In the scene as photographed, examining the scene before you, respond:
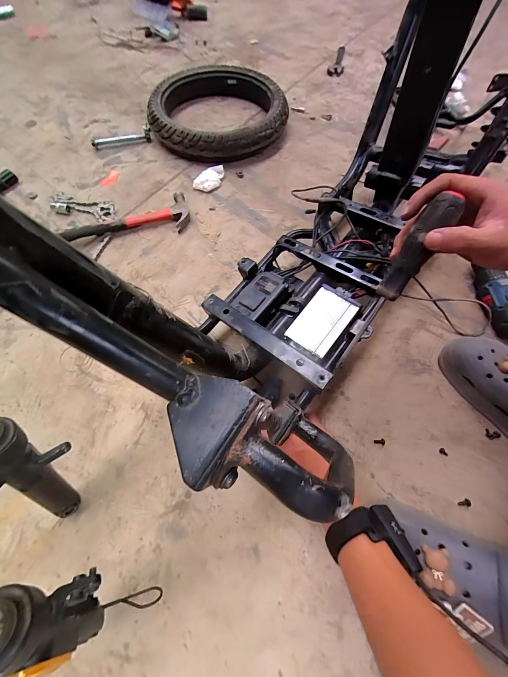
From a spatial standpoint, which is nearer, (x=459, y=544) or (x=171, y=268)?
(x=459, y=544)

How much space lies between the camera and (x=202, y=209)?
2.040 ft

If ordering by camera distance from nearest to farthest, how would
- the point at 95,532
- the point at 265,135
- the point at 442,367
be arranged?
the point at 95,532, the point at 442,367, the point at 265,135

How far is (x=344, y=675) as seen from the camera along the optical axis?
326mm

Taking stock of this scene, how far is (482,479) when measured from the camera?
40.4 centimetres

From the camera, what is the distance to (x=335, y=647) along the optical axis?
335 millimetres

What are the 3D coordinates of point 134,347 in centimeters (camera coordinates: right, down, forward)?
(-5.8, 0.4, 12.8)

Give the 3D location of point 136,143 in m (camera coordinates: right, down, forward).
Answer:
(-0.317, -0.525, 0.714)

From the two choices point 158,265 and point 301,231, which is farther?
point 158,265

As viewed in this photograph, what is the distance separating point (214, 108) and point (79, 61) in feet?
1.752

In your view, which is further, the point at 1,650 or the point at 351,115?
the point at 351,115

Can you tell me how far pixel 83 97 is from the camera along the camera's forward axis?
2.642ft

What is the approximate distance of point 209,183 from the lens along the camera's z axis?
2.115ft

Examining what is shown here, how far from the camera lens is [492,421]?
17.23 inches

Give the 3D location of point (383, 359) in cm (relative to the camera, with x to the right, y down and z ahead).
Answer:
(23.6, 3.8, 48.5)

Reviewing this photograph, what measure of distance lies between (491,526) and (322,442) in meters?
0.362

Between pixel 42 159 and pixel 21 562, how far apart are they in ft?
2.801

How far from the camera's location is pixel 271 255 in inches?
18.88

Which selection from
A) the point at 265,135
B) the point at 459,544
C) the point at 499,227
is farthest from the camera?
the point at 265,135

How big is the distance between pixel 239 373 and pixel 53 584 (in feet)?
1.208

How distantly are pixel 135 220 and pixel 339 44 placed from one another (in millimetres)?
1263

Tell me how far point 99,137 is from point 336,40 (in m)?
1.129

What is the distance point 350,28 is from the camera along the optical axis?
3.879ft
